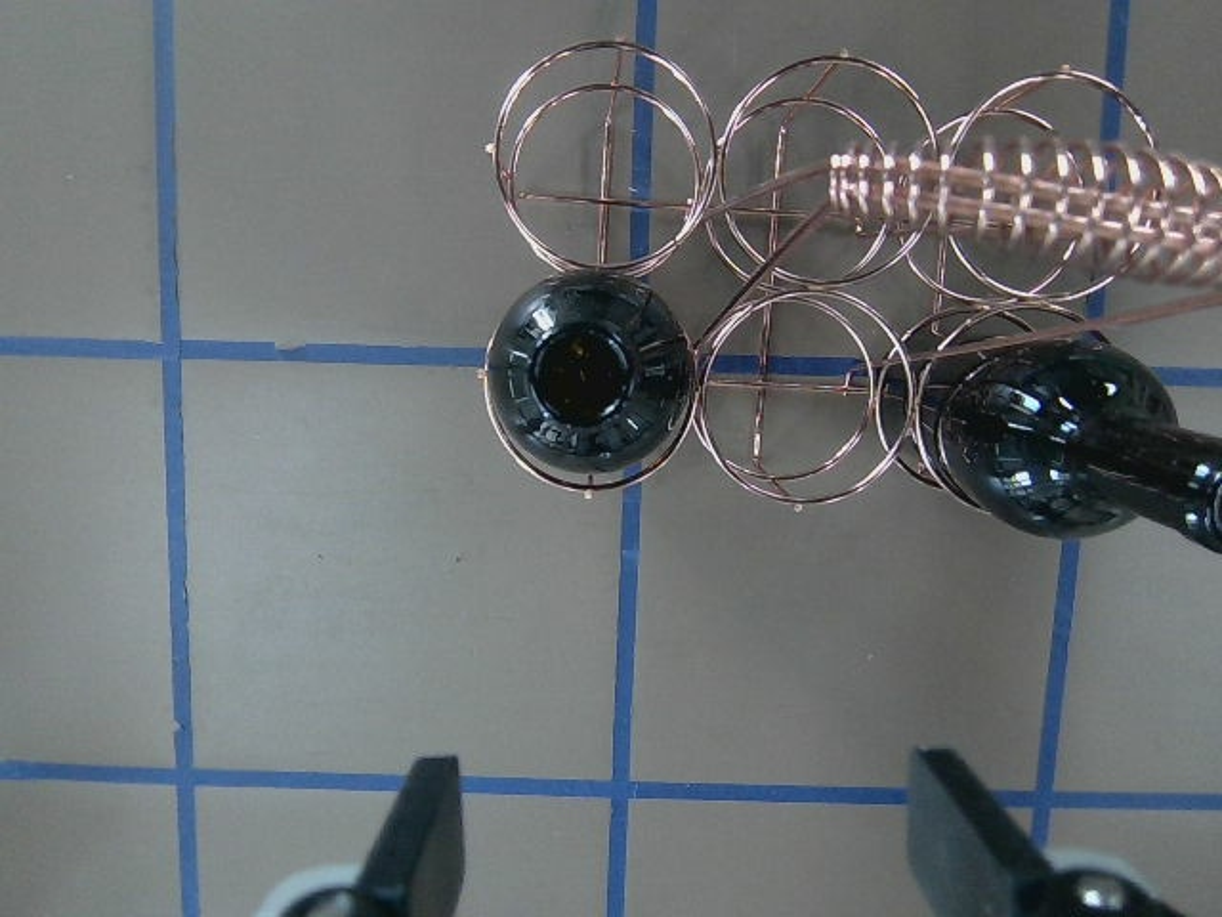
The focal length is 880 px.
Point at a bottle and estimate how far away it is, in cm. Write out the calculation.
Location: (1058, 434)
Edges: (1066, 538), (1083, 336)
Apparent span = √((1083 - 1066)² + (538 - 336)²) = 203 px
True span ≈ 7.2 cm
Distance from the camera = focal length · true span / apparent span = 880 · 7.2 / 203 = 31.2 cm
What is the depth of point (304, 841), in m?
0.500
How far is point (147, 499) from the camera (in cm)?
47.3
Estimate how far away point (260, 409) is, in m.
0.467
